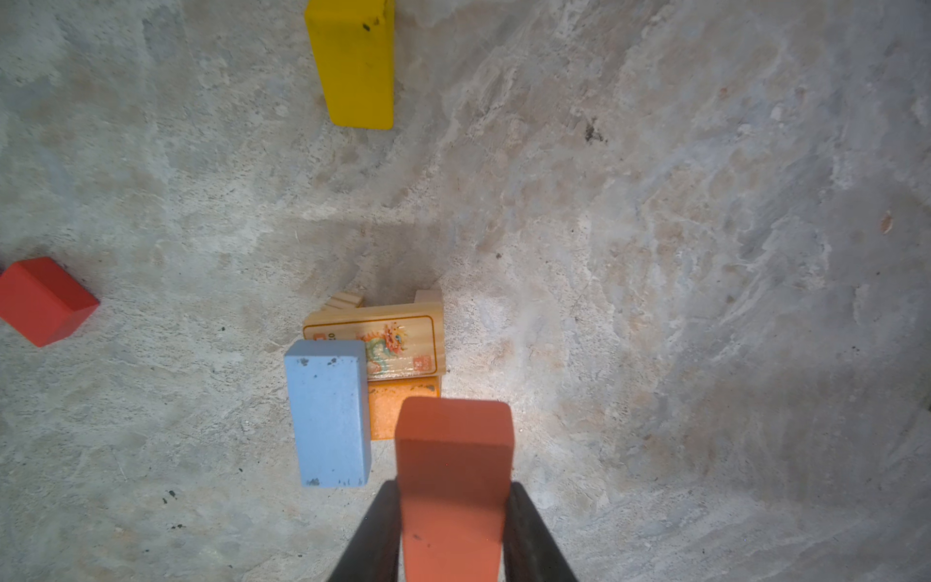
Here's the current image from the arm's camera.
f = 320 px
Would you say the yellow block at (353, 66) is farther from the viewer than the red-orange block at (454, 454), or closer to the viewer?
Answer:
farther
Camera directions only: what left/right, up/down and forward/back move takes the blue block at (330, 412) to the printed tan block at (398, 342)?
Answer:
right: 0.026 m / up: 0.026 m / forward: 0.009 m
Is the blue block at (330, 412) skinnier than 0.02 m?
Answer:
no
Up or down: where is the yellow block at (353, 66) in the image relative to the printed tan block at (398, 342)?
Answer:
up
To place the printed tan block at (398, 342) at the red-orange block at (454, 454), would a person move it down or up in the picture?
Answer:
down
